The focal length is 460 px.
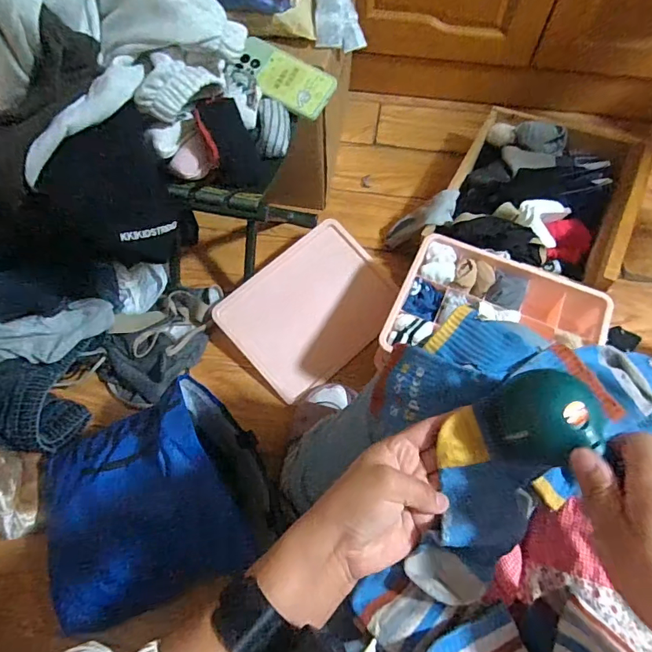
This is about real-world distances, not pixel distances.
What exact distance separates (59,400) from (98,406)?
0.061 m

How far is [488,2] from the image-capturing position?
967 mm

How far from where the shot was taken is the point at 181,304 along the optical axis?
854 millimetres

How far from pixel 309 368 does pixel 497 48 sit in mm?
836

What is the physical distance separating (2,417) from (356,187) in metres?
0.793

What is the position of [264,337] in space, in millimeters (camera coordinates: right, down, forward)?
(-111, 20, 822)

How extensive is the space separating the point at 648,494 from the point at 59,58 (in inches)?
26.82

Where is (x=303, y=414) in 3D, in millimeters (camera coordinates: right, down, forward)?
(-37, 145, 749)

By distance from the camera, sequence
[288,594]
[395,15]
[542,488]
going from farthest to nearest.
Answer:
[395,15] → [542,488] → [288,594]

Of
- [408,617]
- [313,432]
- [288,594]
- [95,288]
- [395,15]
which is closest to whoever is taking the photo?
[288,594]

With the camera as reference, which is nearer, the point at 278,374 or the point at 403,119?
the point at 278,374

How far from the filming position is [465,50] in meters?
1.051

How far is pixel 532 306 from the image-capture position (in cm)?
76.8

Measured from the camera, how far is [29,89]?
20.81 inches

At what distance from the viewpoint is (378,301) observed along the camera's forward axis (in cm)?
88.9

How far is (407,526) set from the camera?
333mm

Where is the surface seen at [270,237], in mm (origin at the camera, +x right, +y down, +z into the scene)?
(-119, -189, 969)

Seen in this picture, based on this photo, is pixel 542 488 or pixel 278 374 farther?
pixel 278 374

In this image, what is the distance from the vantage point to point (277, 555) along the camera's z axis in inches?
12.33

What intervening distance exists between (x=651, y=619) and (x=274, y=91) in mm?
722

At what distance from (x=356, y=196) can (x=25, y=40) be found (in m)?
0.657

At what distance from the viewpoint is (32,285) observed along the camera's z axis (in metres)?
0.742

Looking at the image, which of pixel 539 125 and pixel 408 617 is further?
pixel 539 125
